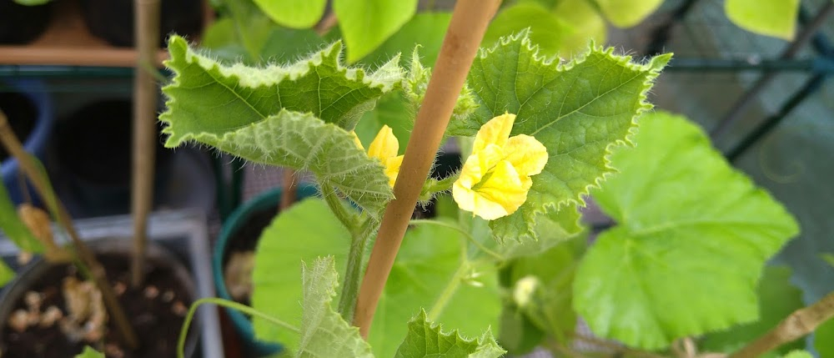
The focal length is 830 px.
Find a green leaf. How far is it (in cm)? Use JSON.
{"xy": [266, 91], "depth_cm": 27.1}
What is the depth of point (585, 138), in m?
0.297
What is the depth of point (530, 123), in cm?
30.5
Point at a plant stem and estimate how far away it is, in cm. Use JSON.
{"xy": [355, 268], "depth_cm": 32.5}
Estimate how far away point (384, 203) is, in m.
0.292
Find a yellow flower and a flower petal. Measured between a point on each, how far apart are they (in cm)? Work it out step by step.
Yellow flower: pixel (499, 170), depth ~ 27.8 cm
Flower petal: pixel (504, 189), depth ~ 27.8 cm
Offset across the image ~ 0.6 cm
Depth offset = 27.8 - 27.8 = 0.0 cm
Total distance = sqrt(offset across the image**2 + depth offset**2) = sqrt(0.6**2 + 0.0**2) = 0.6 cm
